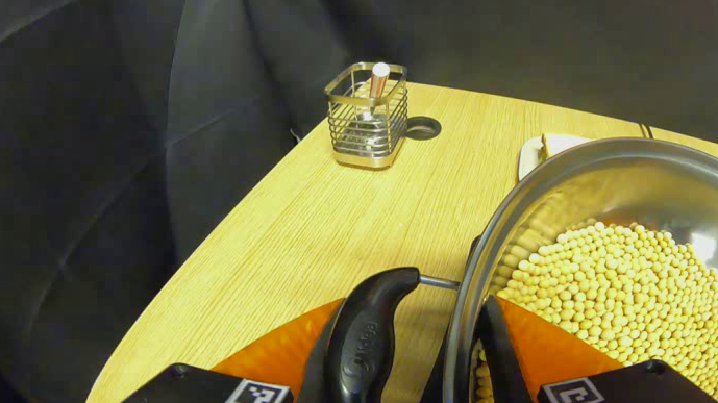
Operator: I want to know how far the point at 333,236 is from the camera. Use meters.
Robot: I'd say 0.330 m.
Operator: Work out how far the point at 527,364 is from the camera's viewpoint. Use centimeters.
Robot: That's 8.5 cm.
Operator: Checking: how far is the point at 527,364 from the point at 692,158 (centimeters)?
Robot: Roughly 19.8 cm in a straight line.
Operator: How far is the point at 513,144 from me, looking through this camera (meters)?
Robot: Roughly 0.406 m.
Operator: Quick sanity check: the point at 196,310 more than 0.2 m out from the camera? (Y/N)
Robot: Y
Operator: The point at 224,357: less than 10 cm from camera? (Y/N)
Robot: N
